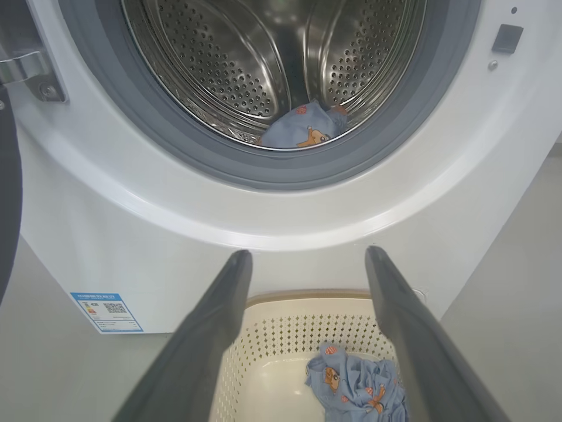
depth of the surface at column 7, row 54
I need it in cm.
About 23.0cm.
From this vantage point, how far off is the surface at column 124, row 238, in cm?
About 35.2cm.
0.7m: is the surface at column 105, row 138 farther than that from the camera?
Nope.
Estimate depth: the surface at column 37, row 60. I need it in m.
About 0.249m.
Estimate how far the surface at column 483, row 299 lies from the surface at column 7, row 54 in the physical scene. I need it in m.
About 0.776m.
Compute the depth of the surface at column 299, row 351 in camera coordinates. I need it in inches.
About 18.1in.
